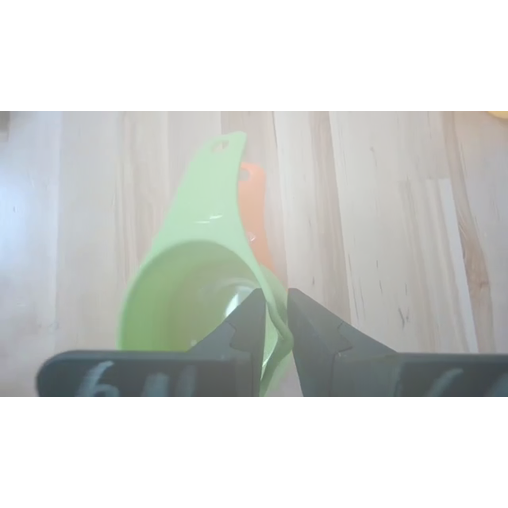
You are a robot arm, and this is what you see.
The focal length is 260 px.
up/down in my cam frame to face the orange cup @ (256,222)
In the picture, up.
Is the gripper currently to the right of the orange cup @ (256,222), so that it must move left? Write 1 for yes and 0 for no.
1
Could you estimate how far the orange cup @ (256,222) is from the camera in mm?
Approximately 195 mm.
